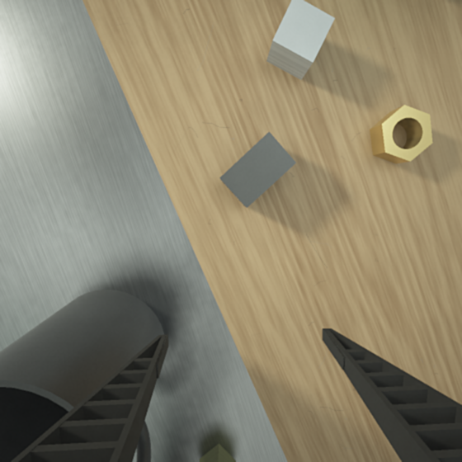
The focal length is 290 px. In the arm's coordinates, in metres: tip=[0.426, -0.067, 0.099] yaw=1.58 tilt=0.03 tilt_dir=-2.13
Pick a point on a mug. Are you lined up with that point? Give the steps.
Mug: pixel (69, 365)
Going straight down, the gripper lands at: (237, 272)
Gap right in the picture ≈ -0.082 m
Gap up in the picture ≈ -0.017 m
Picture right, in the arm's axes = (cos(yaw), sin(yaw)) = (cos(1.58), sin(1.58)) = (-0.009, 1.000)
Picture up, in the arm's axes = (-sin(yaw), cos(yaw)) = (-1.000, -0.009)
Move = gap right × picture right + gap up × picture up = -0.082 × (-0.009, 1.000) + (-0.017) × (-1.000, -0.009) = (0.018, -0.082) m
Goal = tip + move = (0.426, -0.067) + (0.018, -0.082) = (0.444, -0.149) m
Distance to move = √(0.018² + (-0.082)²) = 0.084 m
Lined up (within 0.02 m)? 0.084 ≥ 0.02, so no
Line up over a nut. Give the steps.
Nut: pixel (412, 129)
Going straight down, the gripper lands at: (237, 272)
Gap right in the picture ≈ 0.124 m
Gap up in the picture ≈ 0.101 m
Picture right, in the arm's axes = (cos(yaw), sin(yaw)) = (cos(1.58), sin(1.58)) = (-0.009, 1.000)
Picture up, in the arm's axes = (-sin(yaw), cos(yaw)) = (-1.000, -0.009)
Move = gap right × picture right + gap up × picture up = 0.124 × (-0.009, 1.000) + 0.101 × (-1.000, -0.009) = (-0.102, 0.123) m
Goal = tip + move = (0.426, -0.067) + (-0.102, 0.123) = (0.324, 0.056) m
Distance to move = √((-0.102)² + 0.123²) = 0.160 m
Lined up before moving (within 0.02 m)? 0.160 ≥ 0.02, so no
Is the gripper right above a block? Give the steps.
Block: pixel (257, 170)
Going straight down, the gripper lands at: (237, 272)
Gap right in the picture ≈ 0.014 m
Gap up in the picture ≈ 0.074 m
Picture right, in the arm's axes = (cos(yaw), sin(yaw)) = (cos(1.58), sin(1.58)) = (-0.009, 1.000)
Picture up, in the arm's axes = (-sin(yaw), cos(yaw)) = (-1.000, -0.009)
Move = gap right × picture right + gap up × picture up = 0.014 × (-0.009, 1.000) + 0.074 × (-1.000, -0.009) = (-0.074, 0.013) m
Goal = tip + move = (0.426, -0.067) + (-0.074, 0.013) = (0.352, -0.054) m
Distance to move = √((-0.074)² + 0.013²) = 0.075 m
Lined up (within 0.02 m)? 0.075 ≥ 0.02, so no
